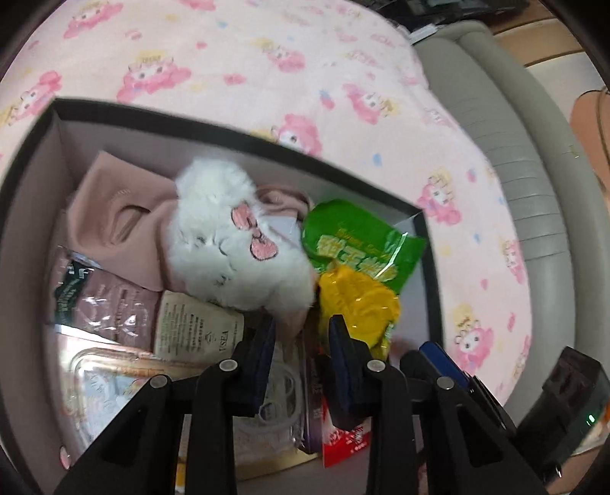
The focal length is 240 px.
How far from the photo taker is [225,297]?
12.7 centimetres

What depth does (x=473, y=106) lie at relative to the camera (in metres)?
0.483

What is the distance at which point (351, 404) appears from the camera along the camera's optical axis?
0.067 m

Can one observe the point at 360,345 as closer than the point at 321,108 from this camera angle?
Yes

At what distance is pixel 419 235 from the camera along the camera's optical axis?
20.7 centimetres

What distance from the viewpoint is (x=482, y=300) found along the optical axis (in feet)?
0.900

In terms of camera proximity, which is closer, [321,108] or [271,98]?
[271,98]

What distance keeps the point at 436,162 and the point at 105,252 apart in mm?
433

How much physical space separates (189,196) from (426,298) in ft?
0.690

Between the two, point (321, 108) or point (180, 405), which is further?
point (321, 108)

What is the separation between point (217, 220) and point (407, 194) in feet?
0.927

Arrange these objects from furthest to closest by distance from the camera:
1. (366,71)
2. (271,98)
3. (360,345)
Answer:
(366,71) → (271,98) → (360,345)

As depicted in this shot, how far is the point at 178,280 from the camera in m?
0.119

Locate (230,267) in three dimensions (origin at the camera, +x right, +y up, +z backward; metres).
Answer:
(-0.039, -0.005, -0.124)

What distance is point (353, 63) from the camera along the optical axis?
340mm

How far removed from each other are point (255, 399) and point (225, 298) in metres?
0.070

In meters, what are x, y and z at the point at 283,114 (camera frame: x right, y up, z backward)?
(-0.023, 0.174, -0.243)

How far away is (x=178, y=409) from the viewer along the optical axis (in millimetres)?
65

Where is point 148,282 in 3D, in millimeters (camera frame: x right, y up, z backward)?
(-86, -13, -111)

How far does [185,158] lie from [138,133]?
38mm

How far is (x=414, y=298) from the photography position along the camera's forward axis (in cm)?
20.6

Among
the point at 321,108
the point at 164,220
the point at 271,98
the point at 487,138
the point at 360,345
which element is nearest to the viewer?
the point at 360,345

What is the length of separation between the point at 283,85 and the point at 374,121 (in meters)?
0.147
